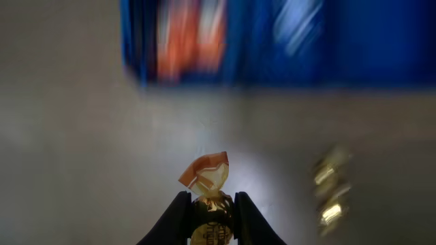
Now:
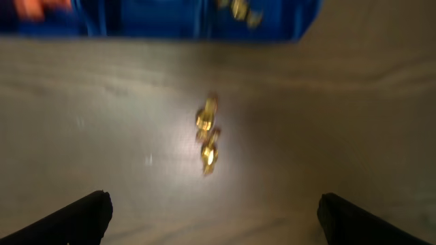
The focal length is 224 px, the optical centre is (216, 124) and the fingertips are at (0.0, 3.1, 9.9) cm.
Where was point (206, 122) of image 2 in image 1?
[327, 178]
